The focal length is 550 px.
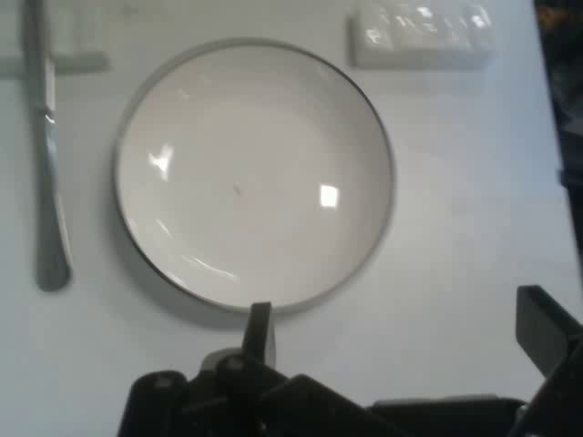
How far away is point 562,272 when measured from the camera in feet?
1.301

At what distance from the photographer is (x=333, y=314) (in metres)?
0.373

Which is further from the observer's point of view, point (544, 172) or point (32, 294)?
point (544, 172)

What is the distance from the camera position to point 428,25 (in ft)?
1.384

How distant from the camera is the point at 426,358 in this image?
1.218 ft

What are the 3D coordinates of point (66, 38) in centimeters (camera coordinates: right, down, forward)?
(-15.8, -12.6, 39.0)

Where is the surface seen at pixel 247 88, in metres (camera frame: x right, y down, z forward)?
(-0.031, -0.091, 0.387)

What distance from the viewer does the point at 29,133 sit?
383 mm

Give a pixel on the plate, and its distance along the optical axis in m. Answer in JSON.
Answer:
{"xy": [254, 173], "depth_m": 0.386}

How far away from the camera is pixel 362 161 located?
1.270 ft

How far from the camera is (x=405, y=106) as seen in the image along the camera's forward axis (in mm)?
418

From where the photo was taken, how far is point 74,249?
36.5cm

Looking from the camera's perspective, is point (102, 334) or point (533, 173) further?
point (533, 173)

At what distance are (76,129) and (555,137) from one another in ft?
1.155

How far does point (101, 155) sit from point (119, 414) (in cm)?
17.2

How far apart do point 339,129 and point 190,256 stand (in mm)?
141

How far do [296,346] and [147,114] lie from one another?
7.21 inches

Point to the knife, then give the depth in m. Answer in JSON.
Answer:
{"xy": [50, 154], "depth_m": 0.380}
